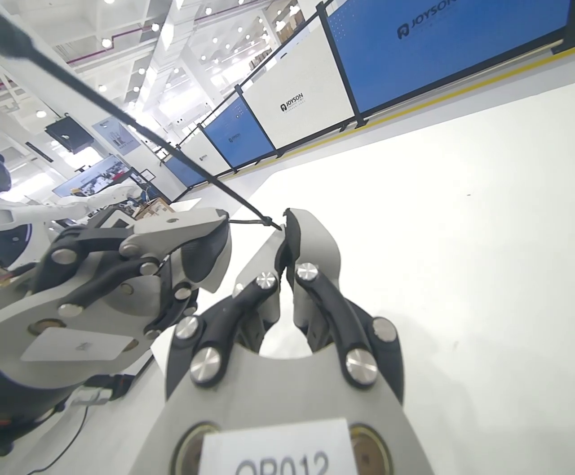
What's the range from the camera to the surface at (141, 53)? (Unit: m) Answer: 3.679 meters
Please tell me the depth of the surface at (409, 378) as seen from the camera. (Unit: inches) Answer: 6.4 inches
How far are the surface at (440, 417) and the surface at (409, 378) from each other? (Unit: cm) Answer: 2.7 centimeters
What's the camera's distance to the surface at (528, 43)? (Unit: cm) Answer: 116.1 centimeters
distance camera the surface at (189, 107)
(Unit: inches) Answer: 177.7 inches
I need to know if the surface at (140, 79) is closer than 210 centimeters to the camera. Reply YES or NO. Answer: NO
